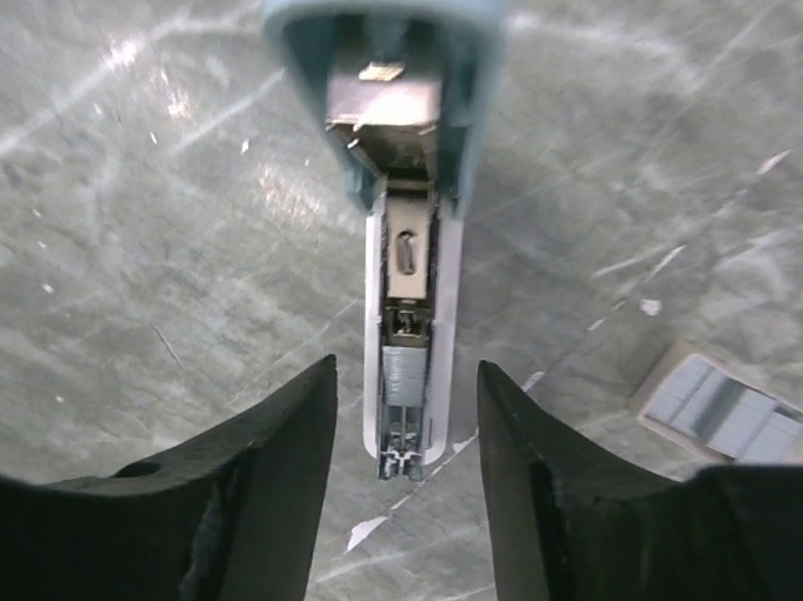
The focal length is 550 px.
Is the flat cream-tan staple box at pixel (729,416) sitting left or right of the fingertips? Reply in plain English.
Hmm, right.

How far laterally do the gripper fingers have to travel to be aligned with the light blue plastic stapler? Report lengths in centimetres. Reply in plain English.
0.1cm to the right or so.

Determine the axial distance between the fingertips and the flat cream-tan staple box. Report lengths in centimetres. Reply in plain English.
0.7cm along the approach axis.

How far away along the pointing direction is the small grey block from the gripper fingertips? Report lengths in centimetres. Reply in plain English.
Estimated 0.6cm.

